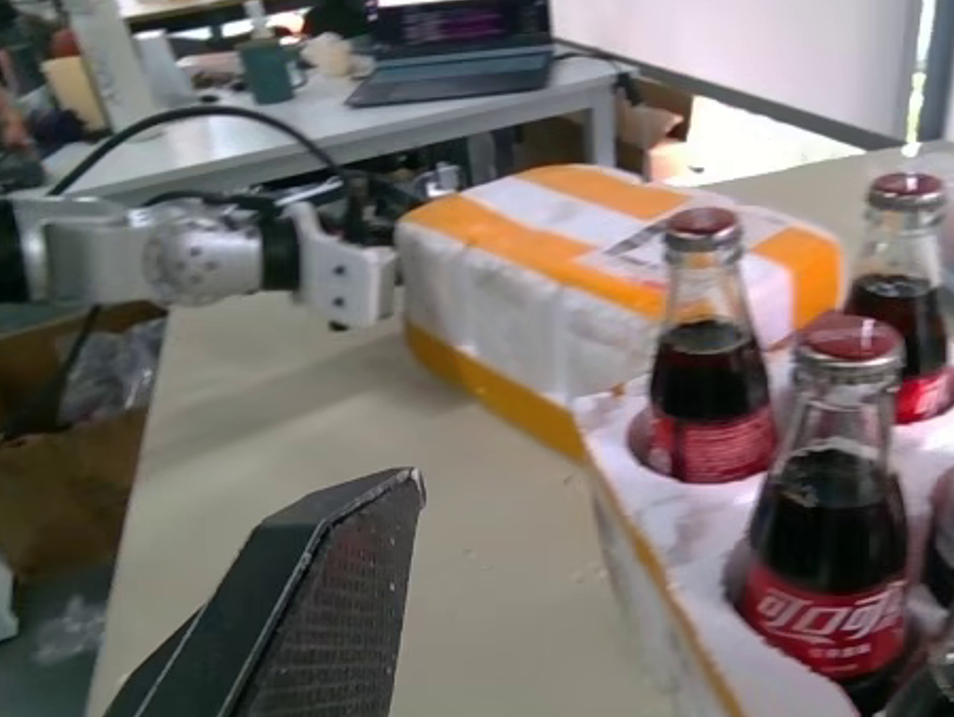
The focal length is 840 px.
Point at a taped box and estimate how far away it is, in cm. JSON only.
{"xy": [535, 268], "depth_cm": 44.8}
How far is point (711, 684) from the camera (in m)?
0.25
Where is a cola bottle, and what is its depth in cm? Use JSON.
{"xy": [897, 276], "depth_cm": 31.3}
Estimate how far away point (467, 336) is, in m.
0.51
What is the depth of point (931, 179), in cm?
30.7
